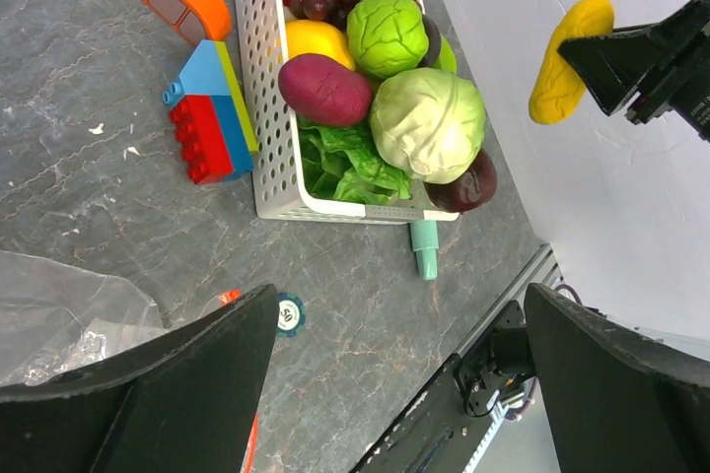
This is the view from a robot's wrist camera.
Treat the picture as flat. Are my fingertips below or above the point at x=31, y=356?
above
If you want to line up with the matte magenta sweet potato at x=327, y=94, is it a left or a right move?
left
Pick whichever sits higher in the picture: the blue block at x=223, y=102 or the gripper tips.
the blue block at x=223, y=102
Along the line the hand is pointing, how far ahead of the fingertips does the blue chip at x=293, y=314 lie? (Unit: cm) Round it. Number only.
11
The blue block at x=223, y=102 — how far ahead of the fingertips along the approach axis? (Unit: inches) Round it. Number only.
9
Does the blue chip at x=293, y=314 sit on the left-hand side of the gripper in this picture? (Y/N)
Y
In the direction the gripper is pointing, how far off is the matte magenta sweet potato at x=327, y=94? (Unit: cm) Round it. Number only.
19
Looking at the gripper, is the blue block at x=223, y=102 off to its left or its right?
left
